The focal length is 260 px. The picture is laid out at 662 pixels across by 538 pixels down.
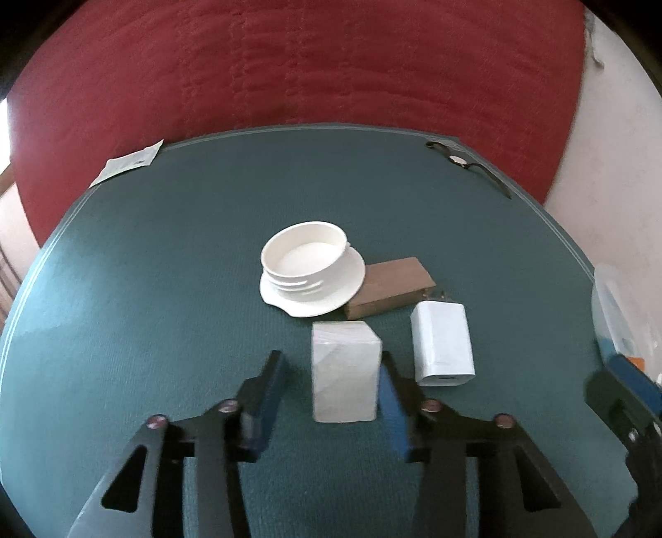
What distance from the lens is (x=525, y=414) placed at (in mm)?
110

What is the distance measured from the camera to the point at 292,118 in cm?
39.9

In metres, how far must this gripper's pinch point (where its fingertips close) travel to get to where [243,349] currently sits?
0.048

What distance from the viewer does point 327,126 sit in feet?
1.303

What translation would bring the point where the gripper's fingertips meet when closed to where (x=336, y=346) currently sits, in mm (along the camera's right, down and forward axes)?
(2, -11, -23)

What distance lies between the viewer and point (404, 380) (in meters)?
0.094

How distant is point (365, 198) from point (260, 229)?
0.108 meters

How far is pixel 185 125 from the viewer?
34.9cm

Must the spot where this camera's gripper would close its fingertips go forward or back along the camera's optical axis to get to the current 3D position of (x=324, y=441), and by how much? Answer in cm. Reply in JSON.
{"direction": "back", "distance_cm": 2.7}

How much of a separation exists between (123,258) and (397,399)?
9.15 inches

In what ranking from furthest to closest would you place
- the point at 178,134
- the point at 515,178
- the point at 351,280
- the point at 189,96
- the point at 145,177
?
the point at 515,178, the point at 178,134, the point at 189,96, the point at 145,177, the point at 351,280

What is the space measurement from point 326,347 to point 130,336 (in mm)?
128

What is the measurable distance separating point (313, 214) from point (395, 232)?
0.235ft

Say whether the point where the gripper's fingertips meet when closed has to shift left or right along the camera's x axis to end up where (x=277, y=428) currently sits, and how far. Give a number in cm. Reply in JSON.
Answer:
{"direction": "left", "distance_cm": 2.6}

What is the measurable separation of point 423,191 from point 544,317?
0.602 feet

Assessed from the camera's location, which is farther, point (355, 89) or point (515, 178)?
point (515, 178)

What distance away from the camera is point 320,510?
82 mm

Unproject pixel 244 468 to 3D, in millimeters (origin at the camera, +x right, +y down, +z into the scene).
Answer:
(-40, 80, 91)

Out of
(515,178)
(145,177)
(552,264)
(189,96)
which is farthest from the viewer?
(515,178)

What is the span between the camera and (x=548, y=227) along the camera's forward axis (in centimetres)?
26.2

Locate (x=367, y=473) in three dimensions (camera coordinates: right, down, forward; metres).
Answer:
(0.016, 0.083, 0.094)

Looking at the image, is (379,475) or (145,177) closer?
(379,475)

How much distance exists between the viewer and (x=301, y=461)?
0.097 meters

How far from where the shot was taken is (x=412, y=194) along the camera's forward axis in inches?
9.95

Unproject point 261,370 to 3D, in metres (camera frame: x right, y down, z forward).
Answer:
(-0.037, 0.041, 0.124)

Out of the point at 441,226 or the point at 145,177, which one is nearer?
the point at 441,226

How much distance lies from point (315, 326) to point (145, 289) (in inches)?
5.13
